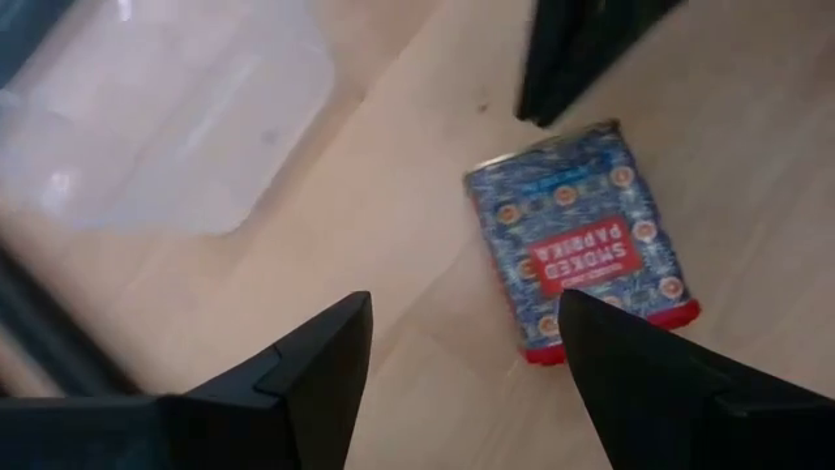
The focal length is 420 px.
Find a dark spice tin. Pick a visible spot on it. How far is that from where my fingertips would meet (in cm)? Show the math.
Where the fingertips would meet: pixel (460, 312), depth ≈ 11.0 cm
Dark spice tin: pixel (564, 203), depth ≈ 16.0 cm
Ahead = object depth - fingertip depth = 16.0 - 11.0 = 5.0 cm
Right of the fingertips ≈ 4.4 cm
Down from the fingertips ≈ -3.3 cm
Straight-line distance = √(ahead² + right² + down²) = √(5.0² + 4.4² + (-3.3)²) = 7.4 cm
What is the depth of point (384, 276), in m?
0.212
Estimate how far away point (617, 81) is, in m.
0.206
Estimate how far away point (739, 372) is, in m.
0.063
